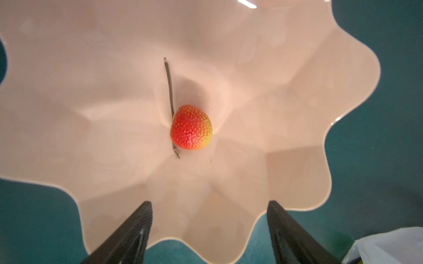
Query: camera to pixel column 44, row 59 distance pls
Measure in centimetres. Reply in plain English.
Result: From the viewpoint of this photo, pixel column 44, row 59 is 9.7 centimetres away.
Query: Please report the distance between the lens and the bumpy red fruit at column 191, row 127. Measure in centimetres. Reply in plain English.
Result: In camera coordinates, the bumpy red fruit at column 191, row 127 has a depth of 13.6 centimetres.
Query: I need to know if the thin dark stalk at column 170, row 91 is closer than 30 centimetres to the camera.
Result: Yes.
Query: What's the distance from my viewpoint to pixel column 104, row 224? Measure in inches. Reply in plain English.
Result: The camera sees pixel column 104, row 224 at a depth of 4.5 inches.
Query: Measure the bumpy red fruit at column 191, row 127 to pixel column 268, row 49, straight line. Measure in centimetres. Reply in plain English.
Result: The estimated distance from pixel column 268, row 49 to the bumpy red fruit at column 191, row 127 is 9.8 centimetres.
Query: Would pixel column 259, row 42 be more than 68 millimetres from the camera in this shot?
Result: Yes.
